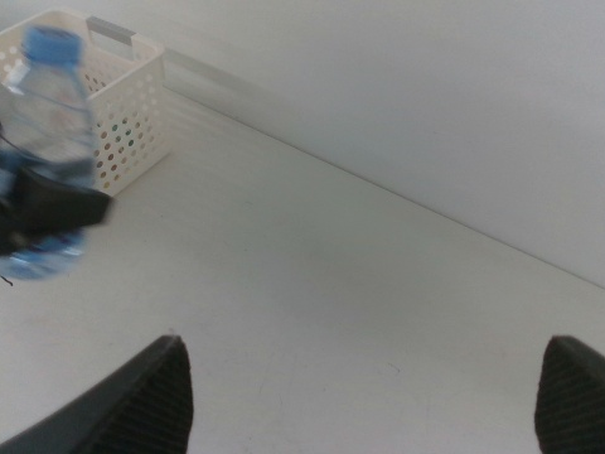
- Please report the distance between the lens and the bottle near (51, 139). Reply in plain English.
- About 339 mm.
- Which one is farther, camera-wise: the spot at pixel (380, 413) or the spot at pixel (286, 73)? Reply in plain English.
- The spot at pixel (286, 73), by depth.
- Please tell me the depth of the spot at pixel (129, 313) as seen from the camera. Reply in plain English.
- Somewhere near 575 mm.
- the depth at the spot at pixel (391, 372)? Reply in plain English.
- The depth is 531 mm.
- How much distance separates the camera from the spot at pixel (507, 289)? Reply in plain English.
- Maybe 603 mm.
